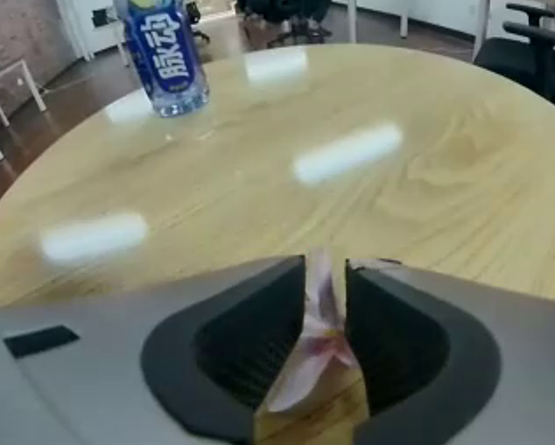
What's the range from the camera to the bottle at column 160, row 48?
Answer:
238 mm
What's the range from the camera to the point at column 382, row 208?
Answer:
171 mm
What's the range from the camera to the point at column 185, row 175?
Answer:
234 mm
What's the range from the camera to the point at column 473, row 85?
Answer:
230 mm
